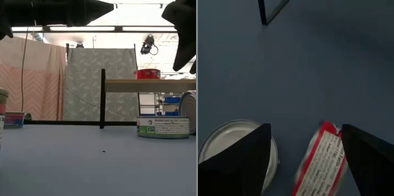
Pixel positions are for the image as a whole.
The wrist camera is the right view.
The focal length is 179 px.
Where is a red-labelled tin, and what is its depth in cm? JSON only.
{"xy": [321, 159], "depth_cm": 13.6}
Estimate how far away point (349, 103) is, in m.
0.26
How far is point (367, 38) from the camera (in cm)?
31.5
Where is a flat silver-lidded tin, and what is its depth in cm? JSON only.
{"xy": [228, 138], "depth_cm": 19.9}
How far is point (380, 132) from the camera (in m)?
0.24
